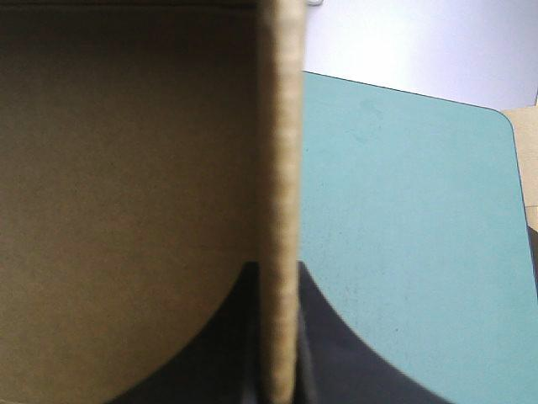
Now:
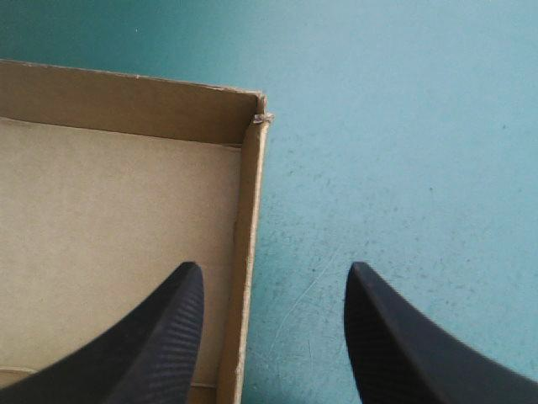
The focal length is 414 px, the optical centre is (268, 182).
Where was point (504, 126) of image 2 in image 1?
[307, 150]
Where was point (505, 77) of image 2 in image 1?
[304, 124]
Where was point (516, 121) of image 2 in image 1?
[314, 146]
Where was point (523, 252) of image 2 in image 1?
[329, 220]
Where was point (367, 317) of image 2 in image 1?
on the gripper
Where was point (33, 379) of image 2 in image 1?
on the gripper
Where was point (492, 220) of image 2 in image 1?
[306, 203]
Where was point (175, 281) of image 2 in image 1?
on the gripper
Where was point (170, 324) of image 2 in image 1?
on the gripper
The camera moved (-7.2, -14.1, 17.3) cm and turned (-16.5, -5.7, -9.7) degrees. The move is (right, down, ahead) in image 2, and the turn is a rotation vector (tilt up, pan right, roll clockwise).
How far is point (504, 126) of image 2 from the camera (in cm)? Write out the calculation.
Match in image 1: (307, 150)
Lens distortion: small
Corrected for the turn = (307, 150) rotated by (16.5, 5.7, 9.7) degrees = (369, 34)
Parallax in x = 369 - 504 = -135 px
Pixels from centre = 369 - 268 = 101 px
Depth = (focal length * move right - pixels from centre * move ahead) / parallax = (414 * (-7.2) - 101 * 17.3) / (-135) = (-2980.8 - 1747.3) / (-135) = -4728.1 / (-135) = 35.0 cm
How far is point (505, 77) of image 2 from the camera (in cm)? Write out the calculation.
Match in image 1: (304, 124)
Lens distortion: small
Corrected for the turn = (304, 124) rotated by (16.5, 5.7, 9.7) degrees = (372, 4)
Parallax in x = 372 - 505 = -133 px
Pixels from centre = 372 - 268 = 104 px
Depth = (focal length * move right - pixels from centre * move ahead) / parallax = (414 * (-7.2) - 104 * 17.3) / (-133) = (-2980.8 - 1799.2) / (-133) = -4780 / (-133) = 35.9 cm
